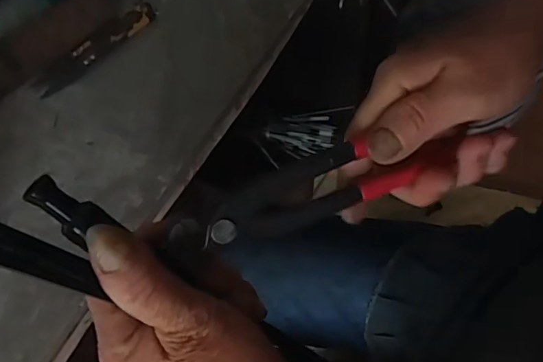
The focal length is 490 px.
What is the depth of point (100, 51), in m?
0.41
